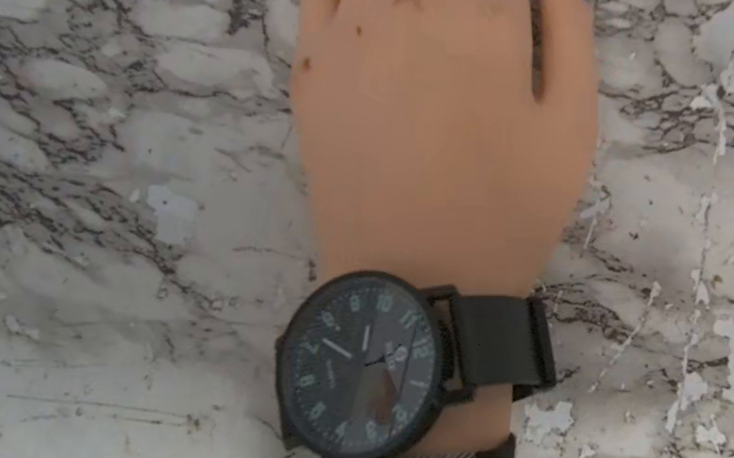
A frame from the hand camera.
How far away does the point at (219, 61) sit from the point where this was shot?

around 21.8 cm

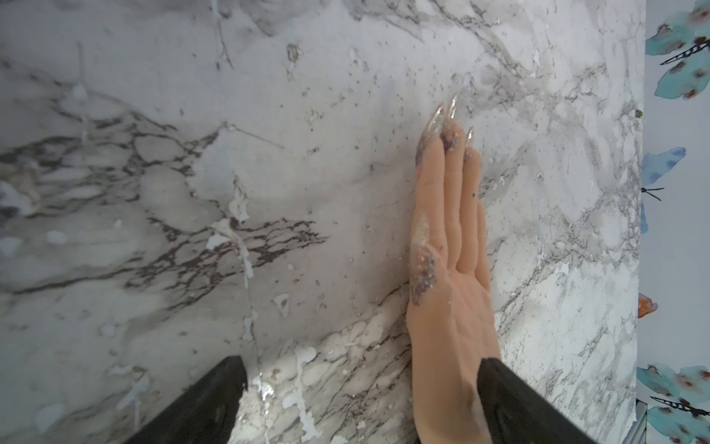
How far away does the point at (607, 151) sit from the point where this was shot?

around 30.8 cm

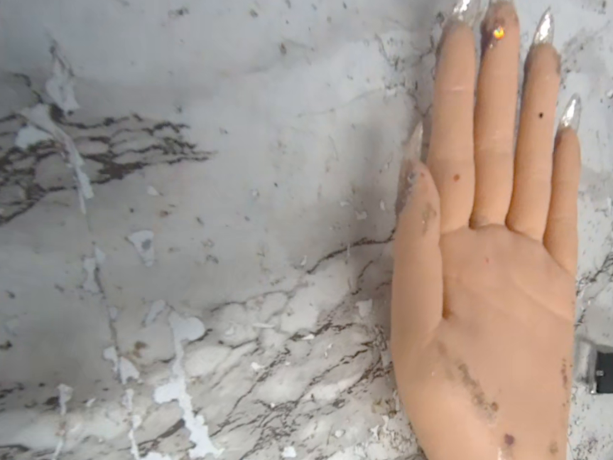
How far away does the point at (349, 402) sit from the point where this was shot?

around 17.0 cm

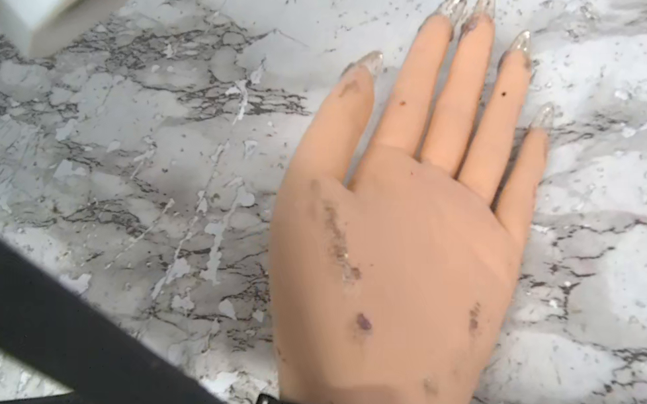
How far away does the point at (122, 233) sit from the point where this was shot?

around 21.1 cm

